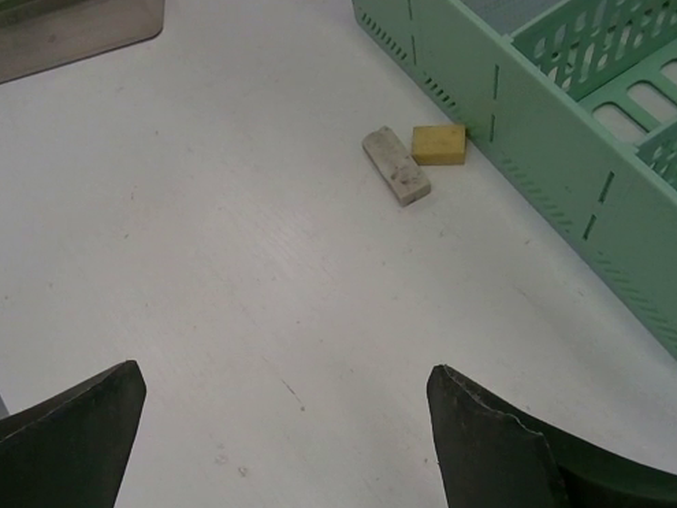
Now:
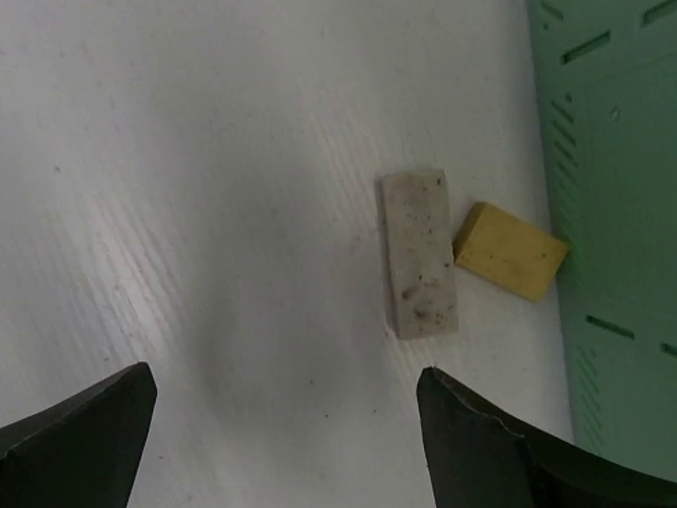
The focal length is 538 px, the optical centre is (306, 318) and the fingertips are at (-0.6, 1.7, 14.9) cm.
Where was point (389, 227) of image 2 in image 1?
[373, 157]
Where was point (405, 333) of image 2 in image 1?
[402, 196]
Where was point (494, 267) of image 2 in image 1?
[431, 147]
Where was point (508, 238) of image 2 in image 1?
[430, 134]
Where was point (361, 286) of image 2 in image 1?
[375, 193]
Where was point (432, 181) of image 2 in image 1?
[383, 130]
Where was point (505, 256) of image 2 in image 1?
[434, 140]
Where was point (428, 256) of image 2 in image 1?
[396, 157]
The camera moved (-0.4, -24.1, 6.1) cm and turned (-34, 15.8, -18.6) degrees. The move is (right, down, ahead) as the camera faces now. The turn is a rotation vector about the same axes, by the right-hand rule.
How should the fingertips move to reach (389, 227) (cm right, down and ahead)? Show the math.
Same point in image 1: (373, 157)
Lens distortion: small
Without the rotation = (373, 157) rotated by (34, -15.8, 18.6) degrees = (358, -300)
Shift in y = -300 − 227 = -527 px
Pixels from centre = -300 − 318 = -618 px
Depth = (focal length × move down − pixels from centre × move ahead) ÷ shift = (538 × (-24.1) − (-618) × 6.1) ÷ (-527) = (-12965.8 − (-3769.8)) ÷ (-527) = -9196 ÷ (-527) = 17.4 cm
Right of the camera = (x − centre x) × depth ÷ focal length = (389 − 306) × 17.4 ÷ 538 = 2.7 cm
Down from the camera = (y − centre y) × depth ÷ focal length = (227 − 318) × 17.4 ÷ 538 = -2.9 cm
Offset = (right, down, depth) − fingertips = (2.7, -2.9, 17.4) − (-0.6, 1.7, 14.9) = (3.3, -4.6, 2.5) cm
Would the fingertips close on that exact spot? no
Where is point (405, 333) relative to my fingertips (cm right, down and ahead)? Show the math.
Same point in image 1: (402, 196)
Lens distortion: small
Without the rotation = (402, 196) rotated by (34, -15.8, 18.6) degrees = (370, -205)
Shift in y = -205 − 333 = -538 px
Pixels from centre = -205 − 318 = -523 px
Depth = (focal length × move down − pixels from centre × move ahead) ÷ shift = (538 × (-24.1) − (-523) × 6.1) ÷ (-538) = (-12965.8 − (-3190.3)) ÷ (-538) = -9775.5 ÷ (-538) = 18.2 cm
Right of the camera = (x − centre x) × depth ÷ focal length = (405 − 306) × 18.2 ÷ 538 = 3.3 cm
Down from the camera = (y − centre y) × depth ÷ focal length = (333 − 318) × 18.2 ÷ 538 = 0.5 cm
Offset = (right, down, depth) − fingertips = (3.3, 0.5, 18.2) − (-0.6, 1.7, 14.9) = (3.9, -1.2, 3.3) cm
Would the fingertips close on that exact spot? no
